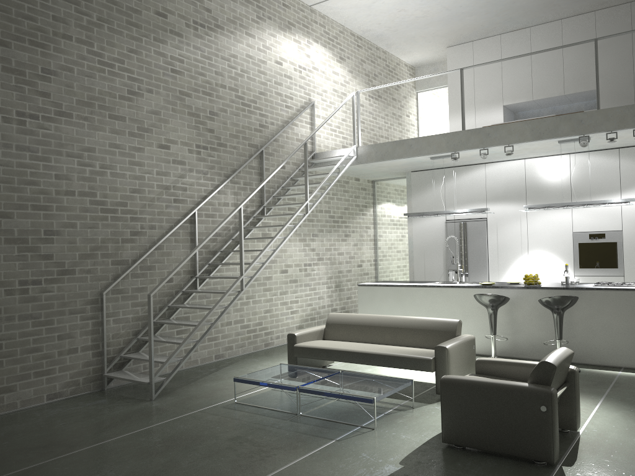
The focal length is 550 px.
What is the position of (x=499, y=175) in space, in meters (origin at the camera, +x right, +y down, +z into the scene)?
(3.14, -1.09, 9.49)

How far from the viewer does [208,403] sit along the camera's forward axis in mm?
5674

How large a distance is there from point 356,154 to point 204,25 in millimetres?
3191

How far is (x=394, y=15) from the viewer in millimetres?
10544

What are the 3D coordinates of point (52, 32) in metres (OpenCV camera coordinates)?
(-2.90, -2.25, 6.02)

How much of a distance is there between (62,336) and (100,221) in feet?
4.44

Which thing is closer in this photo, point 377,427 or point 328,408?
point 377,427

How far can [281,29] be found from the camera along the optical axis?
9310 millimetres

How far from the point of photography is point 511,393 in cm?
394

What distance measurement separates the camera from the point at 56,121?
19.7 ft

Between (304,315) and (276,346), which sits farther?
(304,315)

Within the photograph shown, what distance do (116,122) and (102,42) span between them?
939 mm

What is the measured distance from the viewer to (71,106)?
6.17m

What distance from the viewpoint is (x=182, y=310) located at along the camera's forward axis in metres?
7.36

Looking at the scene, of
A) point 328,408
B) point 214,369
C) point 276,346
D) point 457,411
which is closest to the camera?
point 457,411

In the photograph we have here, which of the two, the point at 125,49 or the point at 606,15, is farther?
the point at 606,15

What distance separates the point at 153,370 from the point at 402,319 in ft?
9.56

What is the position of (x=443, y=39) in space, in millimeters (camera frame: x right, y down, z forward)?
(2704, -4267, 11843)

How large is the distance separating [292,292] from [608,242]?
5.06m

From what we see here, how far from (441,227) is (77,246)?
6.34 metres

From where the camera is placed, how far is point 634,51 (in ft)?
33.4

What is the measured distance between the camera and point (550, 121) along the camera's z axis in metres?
7.59

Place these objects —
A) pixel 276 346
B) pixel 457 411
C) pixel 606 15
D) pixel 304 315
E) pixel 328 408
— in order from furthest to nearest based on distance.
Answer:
pixel 606 15, pixel 304 315, pixel 276 346, pixel 328 408, pixel 457 411
